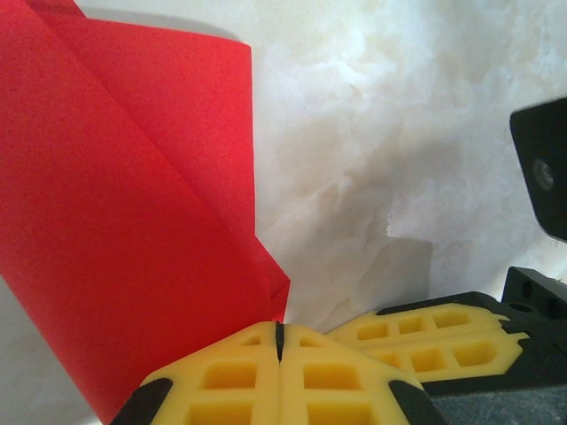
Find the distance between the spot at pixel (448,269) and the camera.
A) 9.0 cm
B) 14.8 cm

B

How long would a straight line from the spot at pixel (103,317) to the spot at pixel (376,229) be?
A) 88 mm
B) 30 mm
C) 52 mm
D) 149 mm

A

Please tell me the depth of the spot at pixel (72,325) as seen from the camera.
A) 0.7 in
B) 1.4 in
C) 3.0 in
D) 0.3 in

C

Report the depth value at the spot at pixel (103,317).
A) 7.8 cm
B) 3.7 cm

A

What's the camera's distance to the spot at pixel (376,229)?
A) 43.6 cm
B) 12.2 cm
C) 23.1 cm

B

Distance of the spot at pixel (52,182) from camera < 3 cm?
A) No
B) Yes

A

